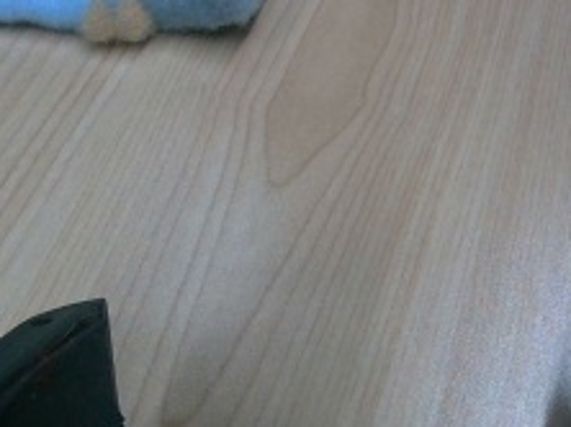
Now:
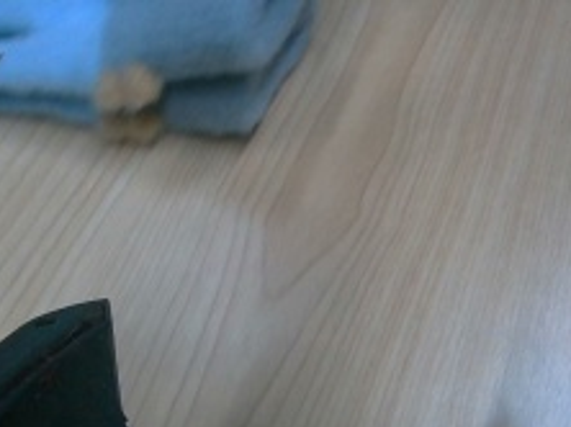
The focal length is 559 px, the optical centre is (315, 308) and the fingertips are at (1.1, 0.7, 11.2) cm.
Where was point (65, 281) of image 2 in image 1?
[57, 181]
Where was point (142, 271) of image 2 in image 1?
[139, 166]
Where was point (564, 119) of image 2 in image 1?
out of view
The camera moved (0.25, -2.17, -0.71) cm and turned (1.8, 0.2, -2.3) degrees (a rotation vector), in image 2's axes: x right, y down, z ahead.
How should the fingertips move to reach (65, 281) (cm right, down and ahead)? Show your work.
In image 1: (57, 181)
Lens distortion: small
Corrected for the turn = (57, 181) rotated by (-1.8, -0.2, 2.3) degrees = (61, 189)
Shift in y = 189 - 281 = -92 px
Pixels from centre = 189 - 308 = -119 px
Depth = (focal length · move down - pixels from centre · move ahead) / shift = (559 · (-2.17) - (-119) · (-0.71)) / (-92) = (-1213.03 - 84.49) / (-92) = -1297.52 / (-92) = 14.1 cm
Right of the camera = (x - centre x) · depth / focal length = (65 - 315) · 14.1 / 559 = -6.3 cm
Down from the camera = (y - centre y) · depth / focal length = (281 - 308) · 14.1 / 559 = -0.7 cm
Offset = (right, down, depth) - fingertips = (-6.3, -0.7, 14.1) - (1.1, 0.7, 11.2) = (-7.4, -1.4, 2.9) cm
Between the fingers? no
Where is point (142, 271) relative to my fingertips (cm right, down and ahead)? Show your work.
In image 1: (139, 166)
Lens distortion: small
Corrected for the turn = (139, 166) rotated by (-1.8, -0.2, 2.3) degrees = (144, 177)
Shift in y = 177 - 271 = -94 px
Pixels from centre = 177 - 308 = -131 px
Depth = (focal length · move down - pixels from centre · move ahead) / shift = (559 · (-2.17) - (-131) · (-0.71)) / (-94) = (-1213.03 - 93.01) / (-94) = -1306.04 / (-94) = 13.9 cm
Right of the camera = (x - centre x) · depth / focal length = (142 - 315) · 13.9 / 559 = -4.3 cm
Down from the camera = (y - centre y) · depth / focal length = (271 - 308) · 13.9 / 559 = -0.9 cm
Offset = (right, down, depth) - fingertips = (-4.3, -0.9, 13.9) - (1.1, 0.7, 11.2) = (-5.4, -1.6, 2.7) cm
Between the fingers? no
